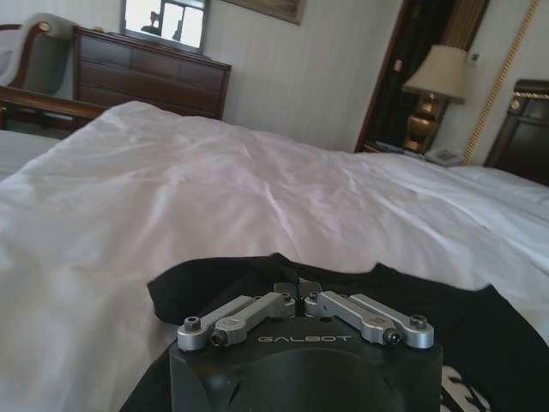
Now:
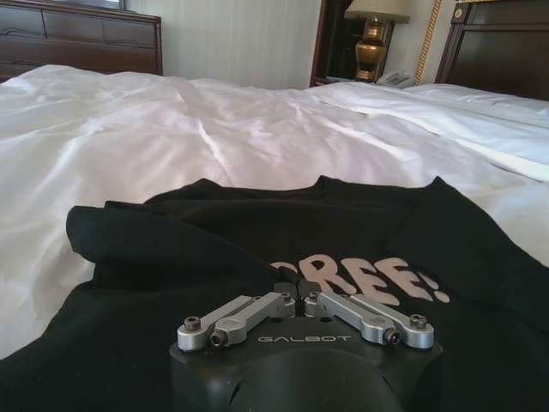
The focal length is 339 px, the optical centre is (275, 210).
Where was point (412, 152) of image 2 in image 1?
[461, 246]
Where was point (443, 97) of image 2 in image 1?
[492, 183]
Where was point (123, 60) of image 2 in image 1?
[191, 98]
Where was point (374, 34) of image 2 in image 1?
[428, 110]
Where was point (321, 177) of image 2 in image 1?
[378, 264]
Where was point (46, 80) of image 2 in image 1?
[135, 119]
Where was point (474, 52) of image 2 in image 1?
[527, 143]
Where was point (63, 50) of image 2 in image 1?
[141, 82]
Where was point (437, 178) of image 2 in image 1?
[490, 285]
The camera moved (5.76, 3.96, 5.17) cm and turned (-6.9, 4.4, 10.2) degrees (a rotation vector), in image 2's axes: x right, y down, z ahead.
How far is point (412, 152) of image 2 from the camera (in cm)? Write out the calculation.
In image 1: (461, 246)
Lens distortion: small
Without the rotation = (461, 246) rotated by (6.9, -4.4, -10.2) degrees = (428, 175)
Parallax in y = 175 - 152 = 23 px
Pixels from centre = 175 - 210 = -35 px
Depth = (focal length × move down - pixels from centre × move ahead) / parallax = (339 × 3.96 - (-35) × 5.17) / 23 = (1342.44 - (-180.95)) / 23 = 1523.39 / 23 = 66.2 cm
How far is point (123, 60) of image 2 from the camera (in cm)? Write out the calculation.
In image 1: (191, 98)
Lens distortion: small
Without the rotation = (191, 98) rotated by (6.9, -4.4, -10.2) degrees = (134, 68)
Parallax in x = 134 - 123 = 11 px
Pixels from centre = 134 - 275 = -141 px
Depth = (focal length × move right - pixels from centre × move ahead) / parallax = (339 × 5.76 - (-141) × 5.17) / 11 = (1952.64 - (-728.97)) / 11 = 2681.61 / 11 = 243.8 cm
